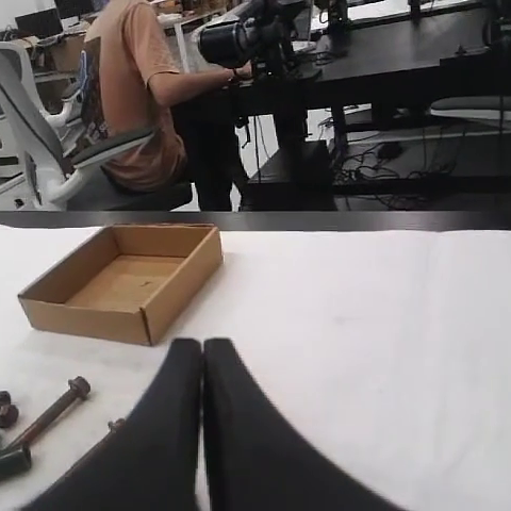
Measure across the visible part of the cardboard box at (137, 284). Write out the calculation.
Actual span ≈ 17.3 cm
Opposite edges: (31, 284), (202, 284)
Apparent span = 202 − 31 = 171 px
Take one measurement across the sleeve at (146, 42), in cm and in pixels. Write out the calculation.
Actual span ≈ 11.2 cm
Opposite edges: (129, 49), (164, 36)
Apparent span = √((164 − 129)² + (49 − 36)²) = 37 px
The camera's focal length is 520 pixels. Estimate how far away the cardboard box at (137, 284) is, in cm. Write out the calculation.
Depth = focal length × actual span ÷ apparent span = 520 × 17.3 ÷ 171 = 52.6 cm
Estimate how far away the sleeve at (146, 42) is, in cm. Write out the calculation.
Depth = focal length × actual span ÷ apparent span = 520 × 11.2 ÷ 37 = 157.4 cm
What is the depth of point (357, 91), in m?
1.281
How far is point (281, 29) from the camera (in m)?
1.307
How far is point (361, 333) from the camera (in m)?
0.415
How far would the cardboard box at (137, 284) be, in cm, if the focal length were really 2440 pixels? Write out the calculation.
Depth = focal length × actual span ÷ apparent span = 2440 × 17.3 ÷ 171 = 246.9 cm
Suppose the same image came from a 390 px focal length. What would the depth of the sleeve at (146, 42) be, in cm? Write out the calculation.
Depth = focal length × actual span ÷ apparent span = 390 × 11.2 ÷ 37 = 118.1 cm
